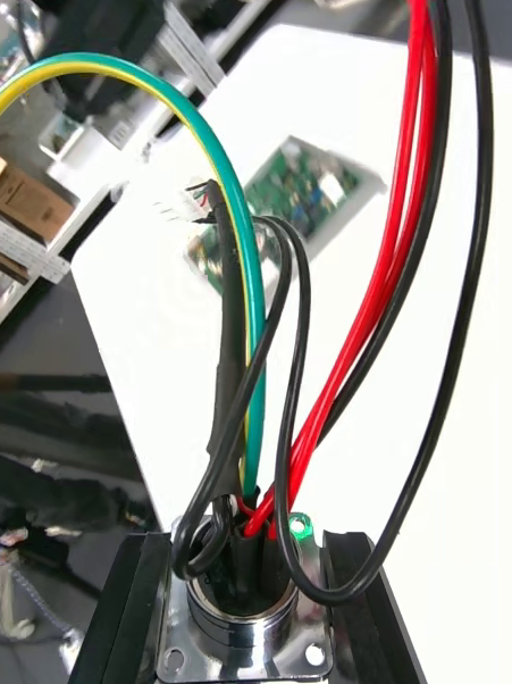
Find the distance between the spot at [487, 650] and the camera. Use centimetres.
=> Roughly 25.8 centimetres.
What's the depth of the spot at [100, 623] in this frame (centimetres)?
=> Roughly 7.9 centimetres.
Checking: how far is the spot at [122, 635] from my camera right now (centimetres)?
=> Roughly 7.7 centimetres.
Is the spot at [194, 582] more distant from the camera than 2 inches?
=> Yes.
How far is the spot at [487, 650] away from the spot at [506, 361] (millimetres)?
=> Roughly 183 millimetres.
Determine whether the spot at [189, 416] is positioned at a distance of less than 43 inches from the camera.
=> Yes.
